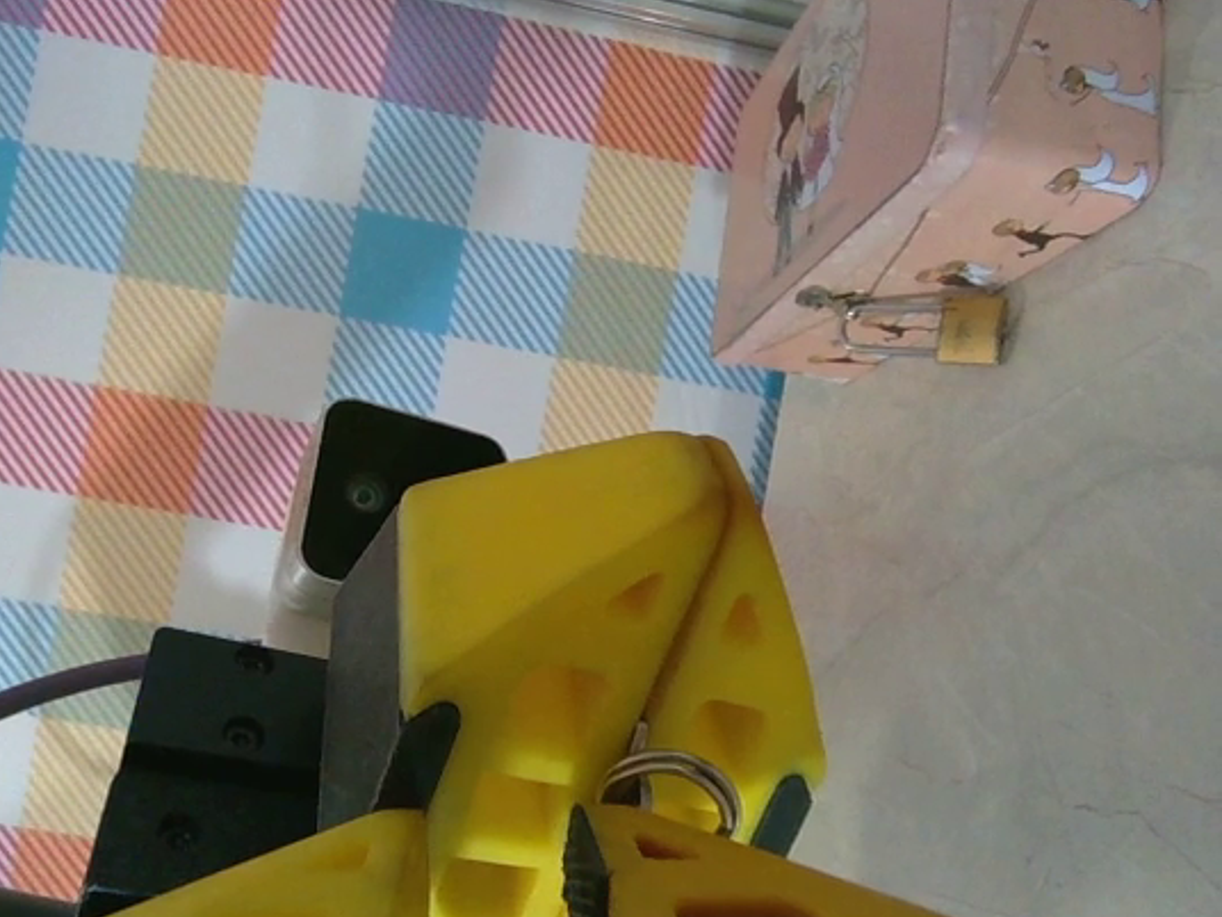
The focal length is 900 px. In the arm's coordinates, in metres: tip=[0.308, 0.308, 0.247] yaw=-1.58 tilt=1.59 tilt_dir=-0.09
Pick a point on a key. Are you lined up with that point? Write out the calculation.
Key: pixel (682, 778)
Where the gripper would land if lowered vertically: (503, 854)
Error right in the picture ≈ 0.009 m
Error up in the picture ≈ 0.006 m
Picture right, in the arm's axes = (cos(yaw), sin(yaw)) = (cos(-1.58), sin(-1.58)) = (-0.009, -1.000)
Picture up, in the arm's axes = (-sin(yaw), cos(yaw)) = (1.000, -0.009)
Move = error right × picture right + error up × picture up = 0.009 × (-0.009, -1.000) + 0.006 × (1.000, -0.009) = (0.006, -0.009) m
Goal = tip + move = (0.308, 0.308) + (0.006, -0.009) = (0.314, 0.299) m
Distance to move = √(0.006² + (-0.009)²) = 0.011 m
Lined up (within 0.02 m)? 0.011 < 0.02, so yes
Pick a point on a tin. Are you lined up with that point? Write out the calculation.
Tin: pixel (910, 151)
Where the gripper would land if lowered vertically: (503, 854)
Error right in the picture ≈ 0.105 m
Error up in the picture ≈ 0.298 m
Picture right, in the arm's axes = (cos(yaw), sin(yaw)) = (cos(-1.58), sin(-1.58)) = (-0.009, -1.000)
Picture up, in the arm's axes = (-sin(yaw), cos(yaw)) = (1.000, -0.009)
Move = error right × picture right + error up × picture up = 0.105 × (-0.009, -1.000) + 0.298 × (1.000, -0.009) = (0.297, -0.108) m
Goal = tip + move = (0.308, 0.308) + (0.297, -0.108) = (0.605, 0.200) m
Distance to move = √(0.297² + (-0.108)²) = 0.316 m
Lined up (within 0.02 m)? 0.316 ≥ 0.02, so no
